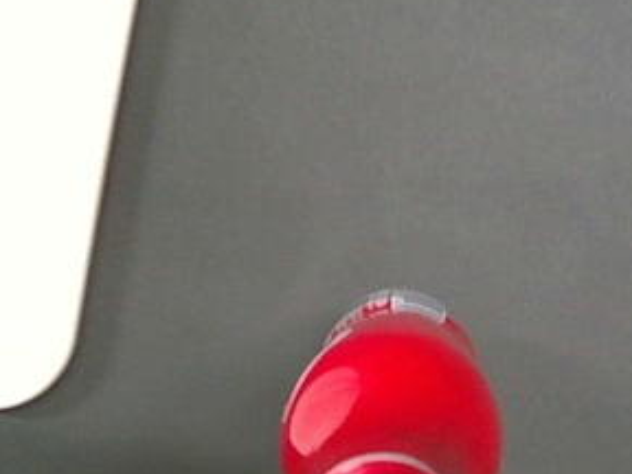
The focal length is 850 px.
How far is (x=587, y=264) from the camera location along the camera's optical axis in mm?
329

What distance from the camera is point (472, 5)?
33.0 centimetres

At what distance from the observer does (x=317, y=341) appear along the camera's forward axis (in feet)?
1.107

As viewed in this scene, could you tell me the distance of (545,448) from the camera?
33.2 centimetres

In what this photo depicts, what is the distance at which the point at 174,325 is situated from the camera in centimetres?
34.1

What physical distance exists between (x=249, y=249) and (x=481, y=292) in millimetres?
93

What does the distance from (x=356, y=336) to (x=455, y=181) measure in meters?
0.167

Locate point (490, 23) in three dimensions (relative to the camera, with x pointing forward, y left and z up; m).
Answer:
(0.330, -0.069, 0.085)

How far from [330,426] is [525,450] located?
0.203 metres

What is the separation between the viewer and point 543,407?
332 mm

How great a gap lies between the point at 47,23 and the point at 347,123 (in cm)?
12.2

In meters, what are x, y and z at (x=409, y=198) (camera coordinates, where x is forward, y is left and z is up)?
(0.334, -0.037, 0.015)

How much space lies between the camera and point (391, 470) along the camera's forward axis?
0.117 metres

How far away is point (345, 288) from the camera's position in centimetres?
33.6
